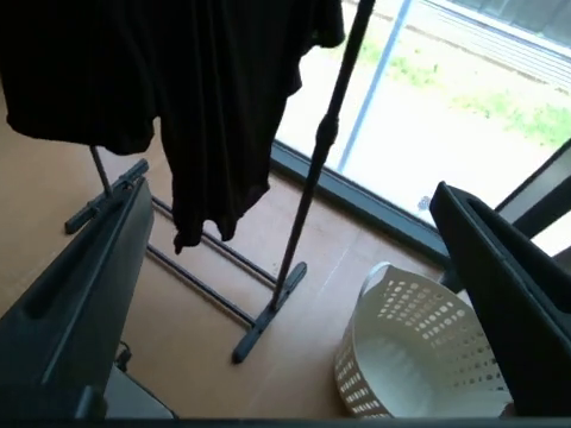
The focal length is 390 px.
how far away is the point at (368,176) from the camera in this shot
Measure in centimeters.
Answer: Approximately 158 cm.
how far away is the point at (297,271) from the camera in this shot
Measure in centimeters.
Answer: Approximately 131 cm.
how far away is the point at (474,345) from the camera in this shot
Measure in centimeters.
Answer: Approximately 102 cm.
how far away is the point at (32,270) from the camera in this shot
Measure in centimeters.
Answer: Approximately 116 cm.
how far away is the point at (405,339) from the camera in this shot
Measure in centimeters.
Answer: Approximately 119 cm.
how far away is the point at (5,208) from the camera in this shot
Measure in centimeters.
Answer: Approximately 124 cm.
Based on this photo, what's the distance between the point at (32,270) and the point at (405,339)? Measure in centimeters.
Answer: Approximately 118 cm.
